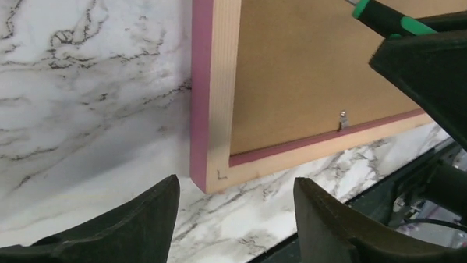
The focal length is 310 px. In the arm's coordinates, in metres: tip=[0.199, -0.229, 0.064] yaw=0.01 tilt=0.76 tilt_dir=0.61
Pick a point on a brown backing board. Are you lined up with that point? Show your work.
Brown backing board: pixel (304, 71)
Where the gripper would land if lowered straight down: (204, 160)
Offset right in the image ≈ 0.081 m
Offset up in the image ≈ 0.037 m
Image right, in the arm's axes = (cos(yaw), sin(yaw)) = (cos(0.01), sin(0.01)) = (1.000, 0.010)
Image up, in the arm's axes = (-sin(yaw), cos(yaw)) = (-0.010, 1.000)
Move = offset right × image right + offset up × image up = 0.081 × (1.000, 0.010) + 0.037 × (-0.010, 1.000) = (0.081, 0.038) m
Target = tip + move = (0.199, -0.229) + (0.081, 0.038) = (0.280, -0.191) m
Length of the move = √(0.081² + 0.038²) = 0.089 m
Lined up (within 0.02 m)? 0.089 ≥ 0.02, so no
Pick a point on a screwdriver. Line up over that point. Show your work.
Screwdriver: pixel (385, 20)
Where the gripper would land if lowered straight down: (204, 160)
Offset right in the image ≈ 0.057 m
Offset up in the image ≈ 0.074 m
Image right, in the arm's axes = (cos(yaw), sin(yaw)) = (cos(0.01), sin(0.01)) = (1.000, 0.010)
Image up, in the arm's axes = (-sin(yaw), cos(yaw)) = (-0.010, 1.000)
Move = offset right × image right + offset up × image up = 0.057 × (1.000, 0.010) + 0.074 × (-0.010, 1.000) = (0.056, 0.075) m
Target = tip + move = (0.199, -0.229) + (0.056, 0.075) = (0.255, -0.154) m
Length of the move = √(0.056² + 0.075²) = 0.094 m
Lined up to begin with (within 0.02 m)? 0.094 ≥ 0.02, so no
